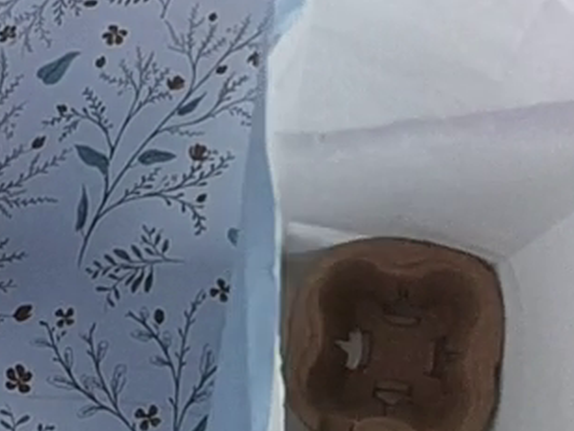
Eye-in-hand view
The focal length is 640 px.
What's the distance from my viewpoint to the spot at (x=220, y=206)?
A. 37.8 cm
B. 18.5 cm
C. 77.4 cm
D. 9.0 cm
A.
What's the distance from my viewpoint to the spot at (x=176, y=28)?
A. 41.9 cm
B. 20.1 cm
A.
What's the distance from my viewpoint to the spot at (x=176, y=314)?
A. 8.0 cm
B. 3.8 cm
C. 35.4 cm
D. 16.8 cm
C.
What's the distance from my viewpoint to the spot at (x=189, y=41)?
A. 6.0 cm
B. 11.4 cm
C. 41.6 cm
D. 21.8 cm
C.
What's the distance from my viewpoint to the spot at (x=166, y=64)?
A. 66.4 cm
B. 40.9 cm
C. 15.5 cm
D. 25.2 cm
B.
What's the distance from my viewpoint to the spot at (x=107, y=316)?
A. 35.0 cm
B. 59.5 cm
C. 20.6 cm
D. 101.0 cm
A.
